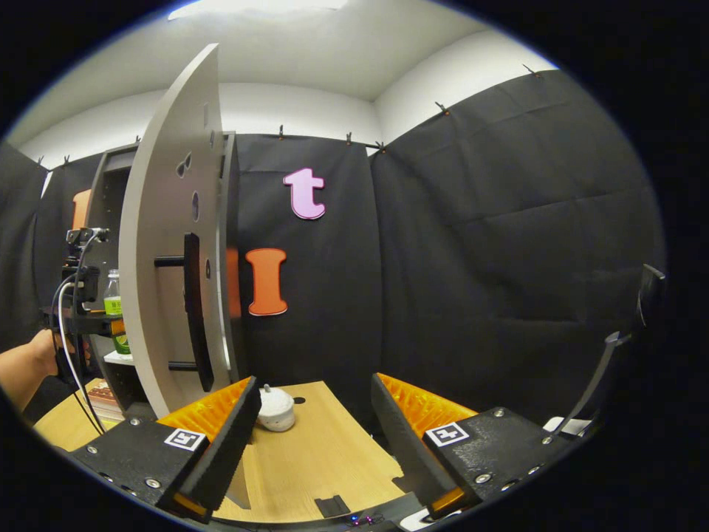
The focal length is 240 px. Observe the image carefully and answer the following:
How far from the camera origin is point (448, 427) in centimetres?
7.0

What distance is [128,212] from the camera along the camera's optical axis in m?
0.113

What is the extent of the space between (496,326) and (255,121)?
1672 mm

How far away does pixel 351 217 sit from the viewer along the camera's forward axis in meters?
1.134

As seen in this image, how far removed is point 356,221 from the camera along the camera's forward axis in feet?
3.755

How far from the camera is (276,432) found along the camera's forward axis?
0.568m

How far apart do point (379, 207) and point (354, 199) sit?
15.0 centimetres

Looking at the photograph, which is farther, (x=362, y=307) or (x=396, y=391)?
(x=362, y=307)

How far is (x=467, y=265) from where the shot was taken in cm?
85.5

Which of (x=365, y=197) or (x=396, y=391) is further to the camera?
(x=365, y=197)

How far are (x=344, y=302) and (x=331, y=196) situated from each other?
22.79 inches

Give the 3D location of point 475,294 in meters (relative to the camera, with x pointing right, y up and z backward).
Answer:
(0.471, -0.117, -0.820)

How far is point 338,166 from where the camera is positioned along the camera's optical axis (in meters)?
1.134

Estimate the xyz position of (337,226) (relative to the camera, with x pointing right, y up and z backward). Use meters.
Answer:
(-0.074, 0.211, -1.100)

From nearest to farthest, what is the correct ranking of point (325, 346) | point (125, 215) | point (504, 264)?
point (125, 215) < point (504, 264) < point (325, 346)

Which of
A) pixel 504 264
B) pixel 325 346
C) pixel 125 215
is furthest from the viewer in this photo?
pixel 325 346

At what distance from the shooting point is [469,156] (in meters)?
0.788

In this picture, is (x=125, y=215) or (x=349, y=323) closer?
(x=125, y=215)

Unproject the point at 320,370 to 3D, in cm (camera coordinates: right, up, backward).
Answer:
(-14.7, -56.8, -102.7)

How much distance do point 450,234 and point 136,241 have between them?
3.209 feet

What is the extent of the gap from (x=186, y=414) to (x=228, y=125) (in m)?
1.500

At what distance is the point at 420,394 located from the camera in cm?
11.2

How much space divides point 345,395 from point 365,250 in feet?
2.817
